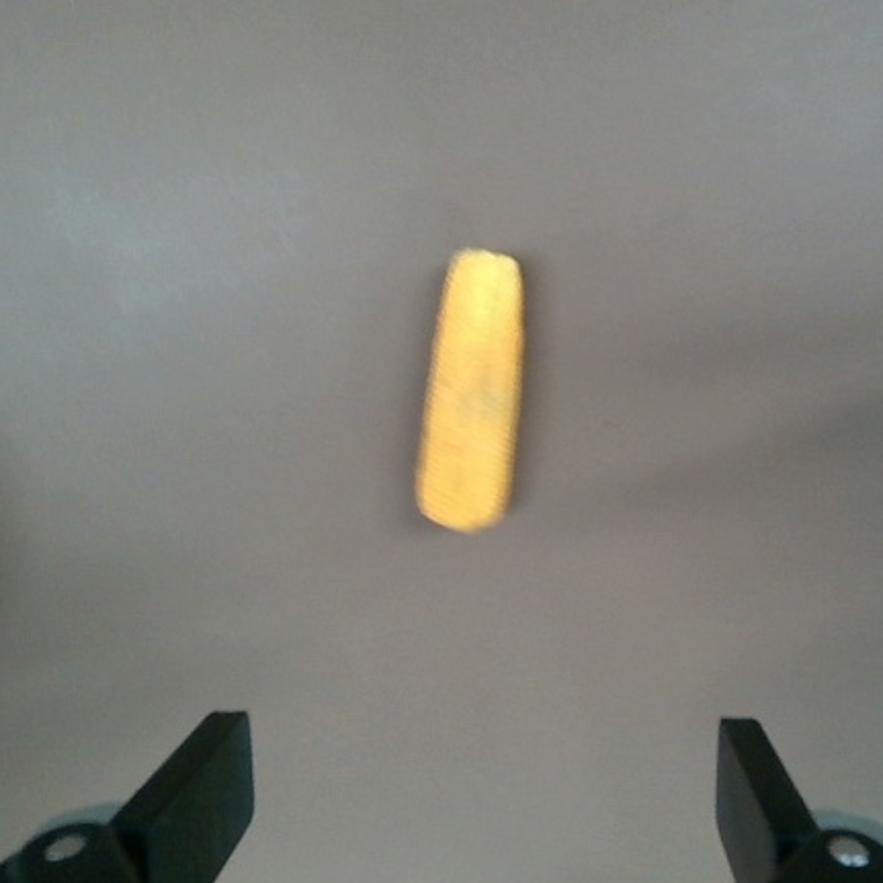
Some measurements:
(1) The corn sits on which side of the fingers, left or right?
Solution: left
(2) gripper pushed 5 inches where it points... still short of the corn? (Y/N)
Solution: Y
